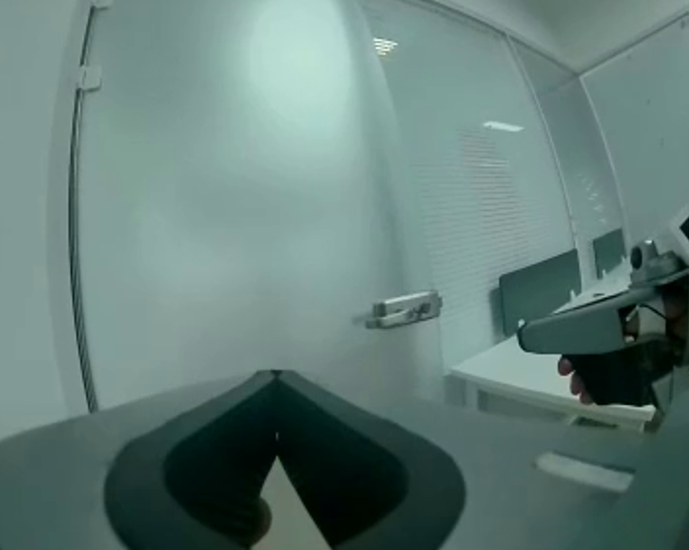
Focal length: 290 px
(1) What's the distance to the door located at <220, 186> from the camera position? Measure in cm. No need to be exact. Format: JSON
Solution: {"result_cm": 65}
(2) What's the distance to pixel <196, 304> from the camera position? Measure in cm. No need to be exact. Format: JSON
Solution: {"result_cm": 63}
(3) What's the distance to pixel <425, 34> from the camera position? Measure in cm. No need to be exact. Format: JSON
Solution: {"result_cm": 104}
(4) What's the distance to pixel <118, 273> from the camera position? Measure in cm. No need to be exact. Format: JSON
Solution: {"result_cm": 54}
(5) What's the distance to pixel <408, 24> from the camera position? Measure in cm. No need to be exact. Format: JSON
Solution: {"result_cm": 100}
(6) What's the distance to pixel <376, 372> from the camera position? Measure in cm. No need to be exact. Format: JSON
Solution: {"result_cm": 85}
